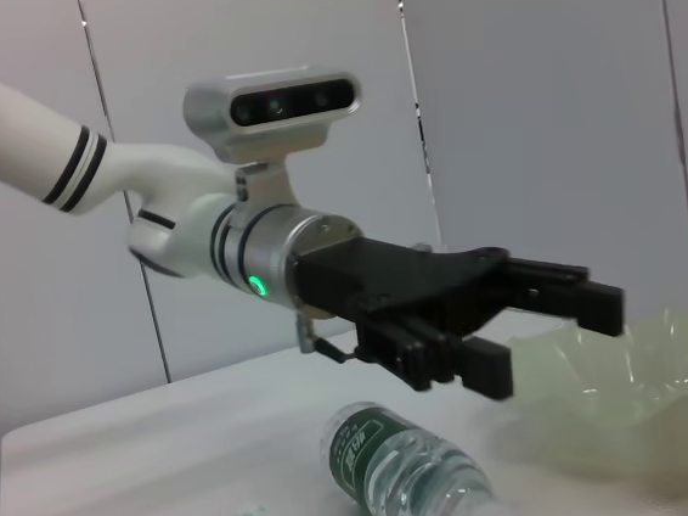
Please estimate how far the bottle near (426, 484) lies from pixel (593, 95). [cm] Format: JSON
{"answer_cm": 48.3}

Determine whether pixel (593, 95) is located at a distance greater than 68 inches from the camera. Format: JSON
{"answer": false}

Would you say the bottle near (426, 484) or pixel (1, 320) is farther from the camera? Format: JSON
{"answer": "pixel (1, 320)"}

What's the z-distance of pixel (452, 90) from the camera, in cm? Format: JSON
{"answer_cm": 92.5}

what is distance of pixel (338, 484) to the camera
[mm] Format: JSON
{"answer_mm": 469}

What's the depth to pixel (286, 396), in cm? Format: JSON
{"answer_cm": 74.7}

